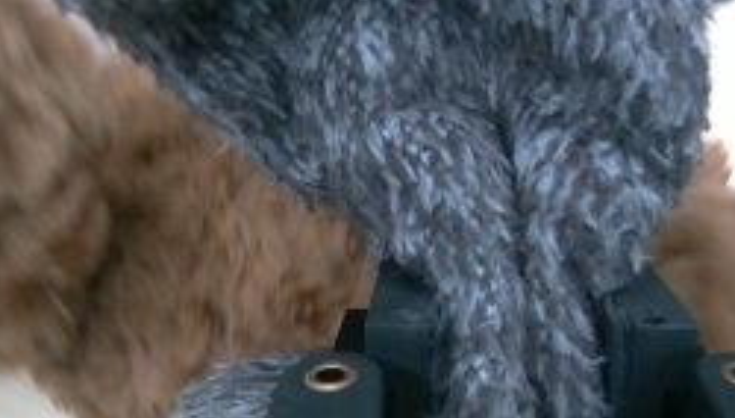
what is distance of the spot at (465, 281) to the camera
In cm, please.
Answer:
About 8.1 cm.
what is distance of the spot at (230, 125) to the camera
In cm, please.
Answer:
About 9.9 cm.
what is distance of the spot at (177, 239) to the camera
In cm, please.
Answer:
About 16.5 cm.
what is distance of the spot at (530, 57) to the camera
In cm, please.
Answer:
About 8.5 cm.
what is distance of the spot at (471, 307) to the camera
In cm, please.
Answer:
About 7.9 cm.
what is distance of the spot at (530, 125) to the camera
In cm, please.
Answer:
About 8.8 cm.
